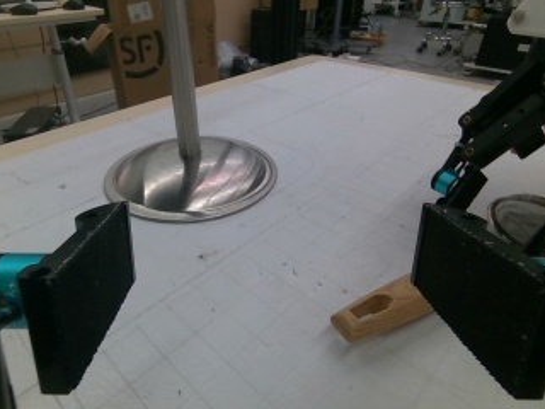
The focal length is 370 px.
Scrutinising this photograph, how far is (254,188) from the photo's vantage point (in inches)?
11.83

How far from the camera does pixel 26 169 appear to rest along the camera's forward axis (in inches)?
12.72

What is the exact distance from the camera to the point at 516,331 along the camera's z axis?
7.0cm

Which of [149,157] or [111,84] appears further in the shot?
[111,84]

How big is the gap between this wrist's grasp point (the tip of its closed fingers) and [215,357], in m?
0.097

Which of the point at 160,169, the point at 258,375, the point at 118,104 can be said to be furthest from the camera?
the point at 118,104

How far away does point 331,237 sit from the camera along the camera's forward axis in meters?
0.258

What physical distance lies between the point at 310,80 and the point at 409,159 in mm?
263

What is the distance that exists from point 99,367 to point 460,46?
13.703 feet

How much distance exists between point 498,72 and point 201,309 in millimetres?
3387

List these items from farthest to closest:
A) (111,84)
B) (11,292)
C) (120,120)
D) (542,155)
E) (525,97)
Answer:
(111,84) > (120,120) > (542,155) > (525,97) > (11,292)

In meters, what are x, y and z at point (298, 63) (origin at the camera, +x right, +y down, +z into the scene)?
(0.047, -0.260, 0.690)

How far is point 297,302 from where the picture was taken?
0.686 ft

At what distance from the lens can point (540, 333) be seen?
0.217 feet

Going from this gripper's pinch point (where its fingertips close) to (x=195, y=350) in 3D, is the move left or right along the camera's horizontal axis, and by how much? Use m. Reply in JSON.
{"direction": "left", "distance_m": 0.037}

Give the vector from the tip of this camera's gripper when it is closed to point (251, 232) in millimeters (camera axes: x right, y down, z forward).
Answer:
(-14, 12, 145)

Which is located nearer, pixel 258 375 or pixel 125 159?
pixel 258 375

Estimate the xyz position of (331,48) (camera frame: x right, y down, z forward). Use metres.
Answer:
(0.522, -1.410, 3.399)

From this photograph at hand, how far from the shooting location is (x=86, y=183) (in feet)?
1.004

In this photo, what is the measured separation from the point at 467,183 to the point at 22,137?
6.897ft

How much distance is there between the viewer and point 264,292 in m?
0.214

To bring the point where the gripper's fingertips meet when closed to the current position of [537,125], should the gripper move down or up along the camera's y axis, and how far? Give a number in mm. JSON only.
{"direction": "up", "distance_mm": 54}

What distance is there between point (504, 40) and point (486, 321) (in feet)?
11.089

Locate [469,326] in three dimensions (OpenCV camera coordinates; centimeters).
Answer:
(4.2, 2.6, 8.3)

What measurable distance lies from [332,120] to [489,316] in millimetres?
380

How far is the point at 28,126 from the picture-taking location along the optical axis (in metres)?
1.873

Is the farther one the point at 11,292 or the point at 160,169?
the point at 160,169
